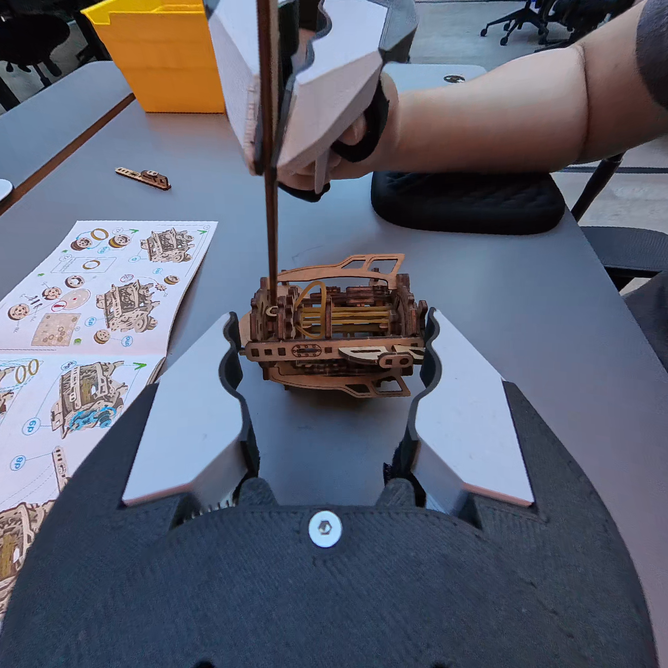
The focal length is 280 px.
Input: Estimate the distance between the camera and the spot at pixel (548, 108). Answer in cm. Roughly is fine. Leave out the unit.
Output: 25
Input: Which of these is closer to the viewer: the spot at pixel (427, 382) or the spot at pixel (463, 201)?
Output: spot at pixel (427, 382)
Input: Let me know how far beyond the spot at pixel (657, 527) the spot at pixel (47, 276) sits along the viewing direction. Answer in cm. Roughly is fine. Leave out the unit.
Output: 10
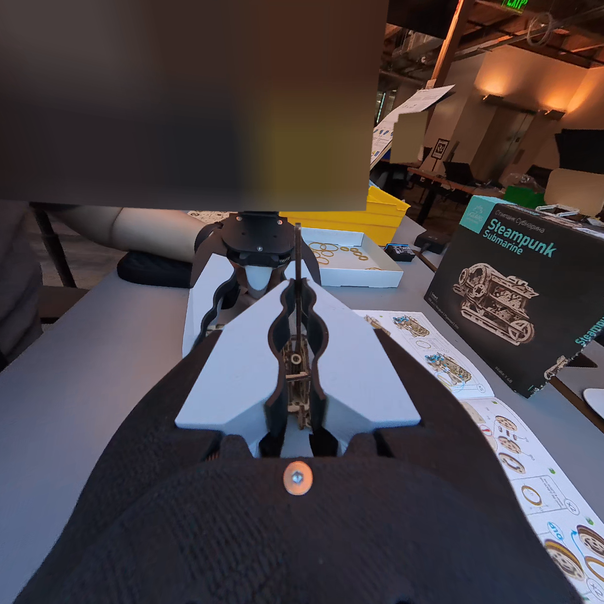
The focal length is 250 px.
Input: Estimate the distance between the camera and the spot at pixel (384, 276). Answer in cm. Roughly is fine. Leave out the unit.
Output: 44
Input: Which of these is closer to the viewer: the spot at pixel (579, 97) or the spot at pixel (425, 408)?
Output: spot at pixel (425, 408)
Input: Let me know how far beyond the spot at pixel (120, 436) the spot at pixel (145, 282) sits along the viewing direction. Answer in cm. Roughly is fine. Leave out the unit.
Output: 29
